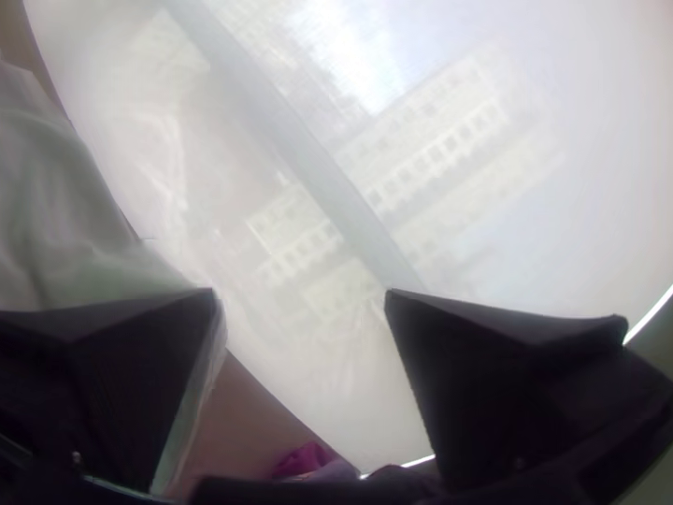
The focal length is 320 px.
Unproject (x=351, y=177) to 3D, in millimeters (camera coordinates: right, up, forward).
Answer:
(25, 117, 494)

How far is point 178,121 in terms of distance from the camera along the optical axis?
497 millimetres

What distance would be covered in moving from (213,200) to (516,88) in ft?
1.785

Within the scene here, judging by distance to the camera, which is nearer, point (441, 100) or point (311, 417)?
point (441, 100)

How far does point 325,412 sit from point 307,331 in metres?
0.208

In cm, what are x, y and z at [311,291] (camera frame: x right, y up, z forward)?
(-4.2, -6.8, 55.8)

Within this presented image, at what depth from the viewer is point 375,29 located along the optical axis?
1.319 ft

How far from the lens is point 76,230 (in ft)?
0.799

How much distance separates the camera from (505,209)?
460 millimetres

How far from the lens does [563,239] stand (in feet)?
1.490

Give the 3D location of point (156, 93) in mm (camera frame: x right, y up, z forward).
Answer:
(-339, 297, 485)

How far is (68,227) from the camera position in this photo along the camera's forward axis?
0.236 metres

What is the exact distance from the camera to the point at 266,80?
0.463 metres

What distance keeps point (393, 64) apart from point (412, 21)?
0.081m

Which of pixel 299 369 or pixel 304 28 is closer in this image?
pixel 304 28

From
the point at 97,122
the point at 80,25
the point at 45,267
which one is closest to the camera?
the point at 45,267

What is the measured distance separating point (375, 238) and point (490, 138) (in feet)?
0.800

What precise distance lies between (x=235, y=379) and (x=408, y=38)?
0.523 metres

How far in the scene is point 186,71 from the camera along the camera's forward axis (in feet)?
1.554

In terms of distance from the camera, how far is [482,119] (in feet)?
1.388

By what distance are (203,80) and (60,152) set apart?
0.309 metres

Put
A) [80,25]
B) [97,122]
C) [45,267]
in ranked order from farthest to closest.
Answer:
1. [80,25]
2. [97,122]
3. [45,267]

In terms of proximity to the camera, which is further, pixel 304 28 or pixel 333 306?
pixel 333 306
